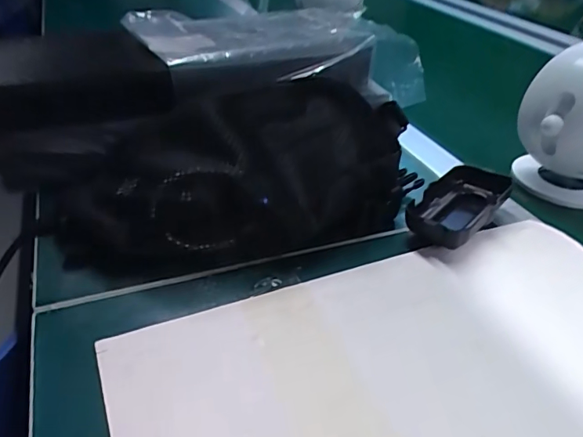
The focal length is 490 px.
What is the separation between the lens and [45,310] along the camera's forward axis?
12.14 inches

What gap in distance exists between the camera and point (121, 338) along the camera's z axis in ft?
0.948

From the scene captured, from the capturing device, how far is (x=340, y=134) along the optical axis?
378 millimetres

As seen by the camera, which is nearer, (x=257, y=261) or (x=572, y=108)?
(x=257, y=261)

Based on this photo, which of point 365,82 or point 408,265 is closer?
point 408,265

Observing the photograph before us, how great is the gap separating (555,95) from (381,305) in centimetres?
23.0

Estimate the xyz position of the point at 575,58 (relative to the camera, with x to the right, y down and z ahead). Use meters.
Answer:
(0.228, -0.128, 0.395)

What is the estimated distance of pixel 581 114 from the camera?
15.18 inches

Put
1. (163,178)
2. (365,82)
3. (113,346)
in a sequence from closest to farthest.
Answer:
1. (113,346)
2. (163,178)
3. (365,82)

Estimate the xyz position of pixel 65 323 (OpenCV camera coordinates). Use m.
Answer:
(-0.139, 0.064, 0.304)

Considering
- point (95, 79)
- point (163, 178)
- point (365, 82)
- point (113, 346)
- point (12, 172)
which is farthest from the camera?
point (365, 82)

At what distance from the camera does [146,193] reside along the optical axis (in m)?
0.337

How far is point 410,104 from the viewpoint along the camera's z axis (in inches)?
19.48

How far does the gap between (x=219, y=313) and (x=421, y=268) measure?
147 millimetres

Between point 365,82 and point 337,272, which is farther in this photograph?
point 365,82

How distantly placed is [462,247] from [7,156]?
36.2cm

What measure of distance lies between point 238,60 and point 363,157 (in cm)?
14.2

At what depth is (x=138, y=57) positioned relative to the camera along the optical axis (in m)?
0.417

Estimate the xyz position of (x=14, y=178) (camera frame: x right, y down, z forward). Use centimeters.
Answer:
(-23.2, -3.4, 41.3)

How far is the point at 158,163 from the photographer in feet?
1.136

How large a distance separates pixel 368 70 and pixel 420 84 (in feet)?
0.189

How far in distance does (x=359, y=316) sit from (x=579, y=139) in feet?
0.771

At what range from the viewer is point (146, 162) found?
35.5cm
